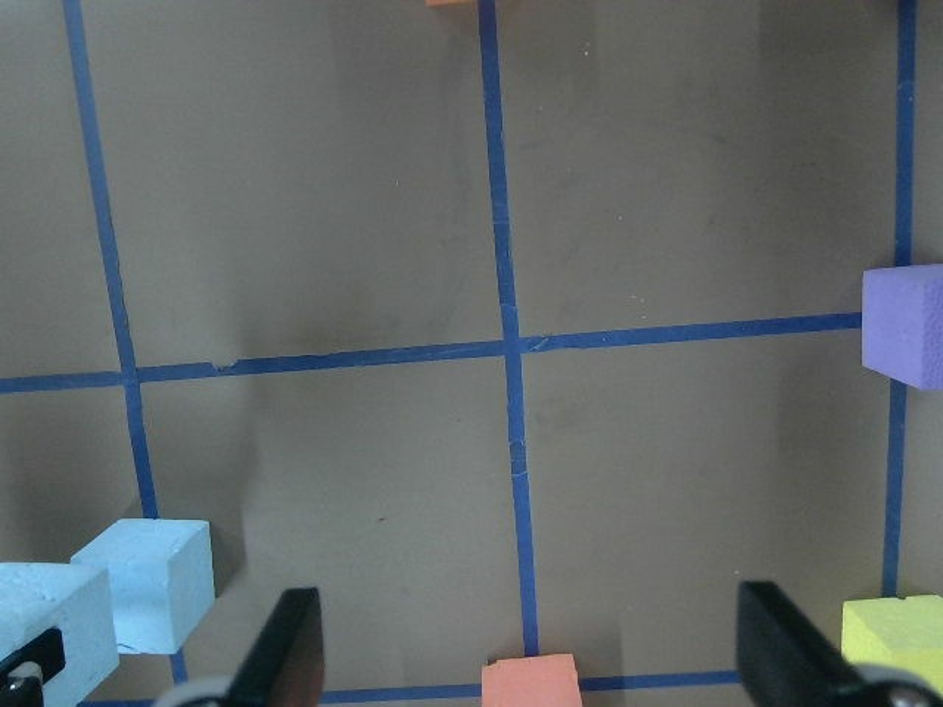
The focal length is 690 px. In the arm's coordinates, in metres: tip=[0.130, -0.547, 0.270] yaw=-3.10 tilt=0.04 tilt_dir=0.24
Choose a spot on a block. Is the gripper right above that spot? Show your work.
Block: pixel (158, 560)
Spot straight below the gripper: (510, 394)
Error right in the picture ≈ -0.206 m
Error up in the picture ≈ -0.085 m
Picture right, in the arm's axes = (cos(yaw), sin(yaw)) = (cos(-3.10), sin(-3.10)) = (-0.999, -0.042)
Picture up, in the arm's axes = (-sin(yaw), cos(yaw)) = (0.042, -0.999)
Move = error right · picture right + error up · picture up = -0.206 · (-0.999, -0.042) + (-0.085) · (0.042, -0.999) = (0.202, 0.094) m
Target = tip + move = (0.130, -0.547) + (0.202, 0.094) = (0.332, -0.453) m
Distance to move = √(0.202² + 0.094²) = 0.223 m
Lined up (within 0.02 m)? 0.223 ≥ 0.02, so no
